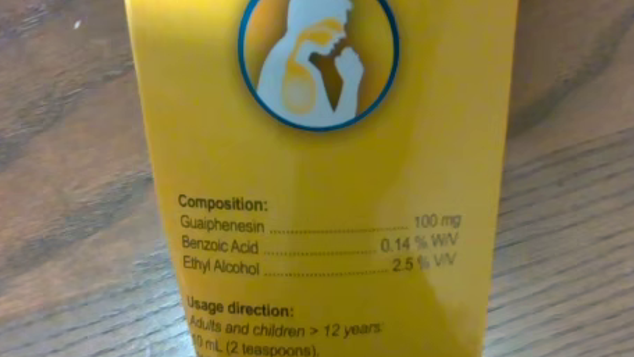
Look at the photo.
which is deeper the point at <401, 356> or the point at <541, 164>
the point at <541, 164>

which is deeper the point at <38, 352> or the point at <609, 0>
the point at <38, 352>

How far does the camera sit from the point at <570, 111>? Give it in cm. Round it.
about 10 cm

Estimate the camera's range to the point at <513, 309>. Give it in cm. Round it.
about 11 cm

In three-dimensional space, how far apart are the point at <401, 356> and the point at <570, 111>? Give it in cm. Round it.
about 8 cm

